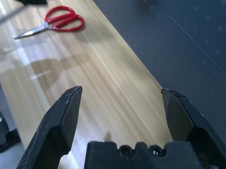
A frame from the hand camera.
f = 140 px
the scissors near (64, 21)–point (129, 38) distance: 16.6 cm
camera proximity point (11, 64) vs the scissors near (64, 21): Point (11, 64)
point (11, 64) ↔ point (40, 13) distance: 16.3 cm
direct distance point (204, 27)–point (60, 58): 26.3 cm
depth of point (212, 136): 7.0 cm
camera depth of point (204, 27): 21.3 cm
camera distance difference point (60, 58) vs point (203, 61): 6.0 cm
